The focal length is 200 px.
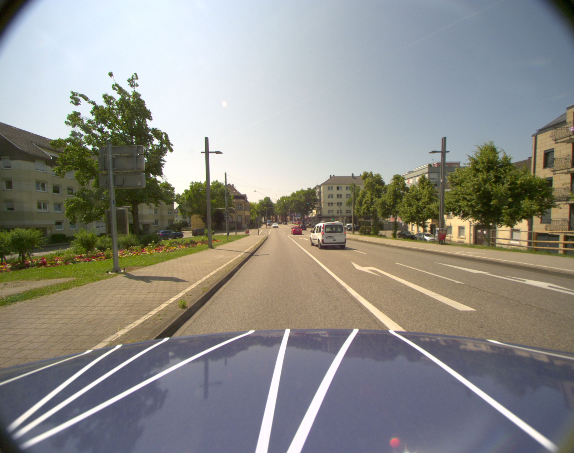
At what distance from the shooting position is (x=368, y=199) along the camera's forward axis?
1363 inches

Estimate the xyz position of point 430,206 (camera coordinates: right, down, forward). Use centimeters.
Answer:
(1223, -192, 1726)

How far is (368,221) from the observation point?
234 ft

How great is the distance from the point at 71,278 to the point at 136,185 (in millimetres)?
3486

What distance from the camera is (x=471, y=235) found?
27.7 m

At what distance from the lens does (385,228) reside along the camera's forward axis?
2432 inches

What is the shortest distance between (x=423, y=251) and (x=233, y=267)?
11030mm

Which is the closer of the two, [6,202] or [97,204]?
[97,204]

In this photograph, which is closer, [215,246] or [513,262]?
[513,262]

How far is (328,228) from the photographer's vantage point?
1228 centimetres

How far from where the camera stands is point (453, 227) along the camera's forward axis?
1217 inches

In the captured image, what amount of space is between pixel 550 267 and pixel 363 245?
35.1ft

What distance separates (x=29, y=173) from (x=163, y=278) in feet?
121

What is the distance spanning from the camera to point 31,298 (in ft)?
14.2

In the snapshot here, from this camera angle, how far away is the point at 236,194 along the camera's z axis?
2617 inches

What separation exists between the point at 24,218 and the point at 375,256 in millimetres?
41819

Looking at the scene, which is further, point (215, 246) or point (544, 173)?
point (544, 173)

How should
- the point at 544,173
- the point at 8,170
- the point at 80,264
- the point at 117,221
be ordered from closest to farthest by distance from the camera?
the point at 80,264, the point at 117,221, the point at 544,173, the point at 8,170

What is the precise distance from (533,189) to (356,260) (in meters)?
14.0

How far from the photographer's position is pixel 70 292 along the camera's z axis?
189 inches

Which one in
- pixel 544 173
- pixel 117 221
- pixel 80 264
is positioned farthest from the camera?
pixel 544 173

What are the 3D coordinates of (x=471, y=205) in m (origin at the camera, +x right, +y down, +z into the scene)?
(12.52, -1.59, 13.79)

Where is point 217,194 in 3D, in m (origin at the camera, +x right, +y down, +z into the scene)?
(-18.40, -8.97, 52.44)
